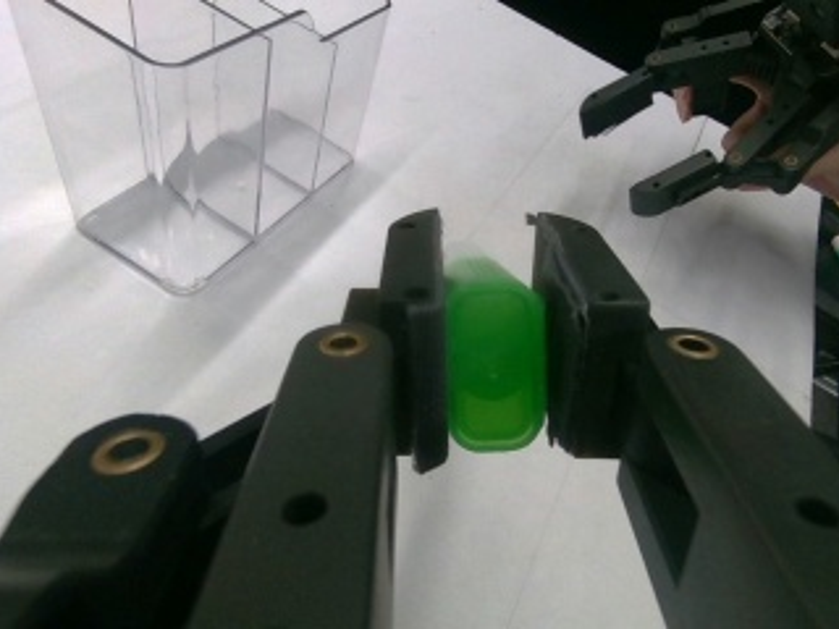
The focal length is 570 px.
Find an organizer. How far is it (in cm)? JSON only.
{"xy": [203, 95], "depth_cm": 16.7}
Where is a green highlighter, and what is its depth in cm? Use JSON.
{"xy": [496, 310], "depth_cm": 9.7}
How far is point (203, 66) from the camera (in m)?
0.159
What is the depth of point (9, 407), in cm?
18.2
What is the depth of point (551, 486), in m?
0.225
